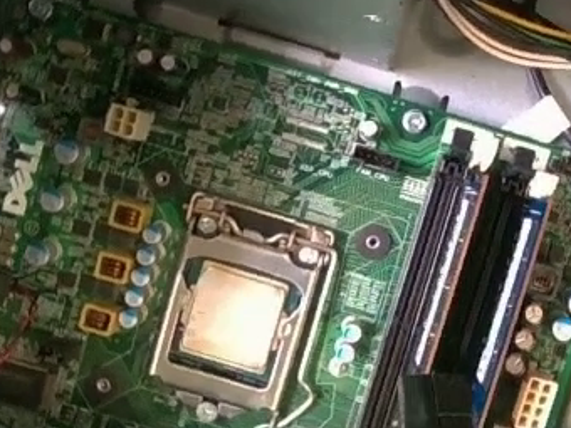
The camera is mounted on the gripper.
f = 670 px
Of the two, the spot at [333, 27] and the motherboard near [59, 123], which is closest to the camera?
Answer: The spot at [333, 27].
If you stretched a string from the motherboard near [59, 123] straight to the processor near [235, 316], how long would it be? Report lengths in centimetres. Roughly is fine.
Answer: Roughly 9 centimetres.
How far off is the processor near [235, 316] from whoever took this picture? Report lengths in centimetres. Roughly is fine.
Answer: Roughly 23 centimetres.
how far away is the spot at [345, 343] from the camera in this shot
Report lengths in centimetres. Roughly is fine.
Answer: Roughly 23 centimetres.
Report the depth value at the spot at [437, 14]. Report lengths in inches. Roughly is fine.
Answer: Roughly 9 inches.
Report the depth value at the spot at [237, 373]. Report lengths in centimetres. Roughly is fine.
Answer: Roughly 23 centimetres.
